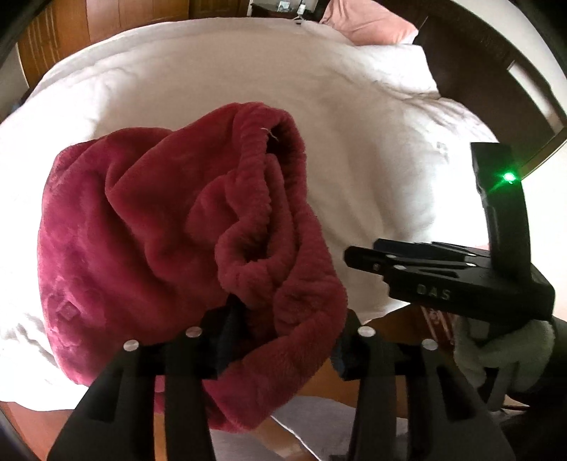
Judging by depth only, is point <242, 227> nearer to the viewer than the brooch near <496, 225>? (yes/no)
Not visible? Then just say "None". None
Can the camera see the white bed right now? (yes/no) yes
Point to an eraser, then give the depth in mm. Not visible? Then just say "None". None
